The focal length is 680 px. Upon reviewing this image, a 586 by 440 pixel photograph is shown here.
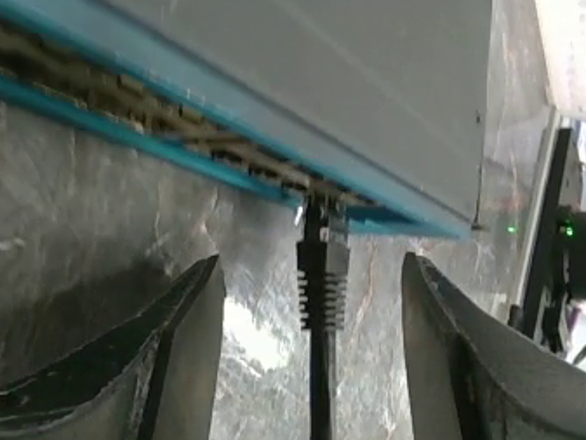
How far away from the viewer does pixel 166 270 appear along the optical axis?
0.151m

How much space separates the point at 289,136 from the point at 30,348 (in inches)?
2.34

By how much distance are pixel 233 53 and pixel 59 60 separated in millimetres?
24

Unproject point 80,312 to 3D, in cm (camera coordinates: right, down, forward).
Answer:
(-4.0, 1.7, 13.2)

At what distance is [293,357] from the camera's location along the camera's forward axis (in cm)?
19.8

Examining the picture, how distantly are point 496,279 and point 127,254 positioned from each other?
0.276 m

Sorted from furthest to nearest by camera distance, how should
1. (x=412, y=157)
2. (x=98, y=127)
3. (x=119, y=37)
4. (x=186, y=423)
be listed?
(x=412, y=157), (x=98, y=127), (x=186, y=423), (x=119, y=37)

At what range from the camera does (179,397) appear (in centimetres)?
9.9

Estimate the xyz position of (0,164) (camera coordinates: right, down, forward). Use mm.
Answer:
(-49, -10, 117)

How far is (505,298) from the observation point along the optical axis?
0.393 meters

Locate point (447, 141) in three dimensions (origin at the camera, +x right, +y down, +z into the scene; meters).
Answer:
(0.041, -0.021, 0.176)

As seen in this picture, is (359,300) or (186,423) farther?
(359,300)

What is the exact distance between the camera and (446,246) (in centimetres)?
30.3

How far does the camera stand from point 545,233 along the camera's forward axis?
0.445m

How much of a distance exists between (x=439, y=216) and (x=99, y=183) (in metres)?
0.085

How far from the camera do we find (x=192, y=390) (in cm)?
10.8

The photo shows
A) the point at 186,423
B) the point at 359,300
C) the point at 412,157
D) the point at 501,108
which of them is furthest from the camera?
the point at 501,108

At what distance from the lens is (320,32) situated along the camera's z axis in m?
0.121

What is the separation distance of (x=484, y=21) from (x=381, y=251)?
0.290 ft

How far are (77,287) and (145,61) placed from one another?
6.1 cm

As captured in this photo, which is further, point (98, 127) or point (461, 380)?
point (98, 127)

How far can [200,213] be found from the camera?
0.161 m
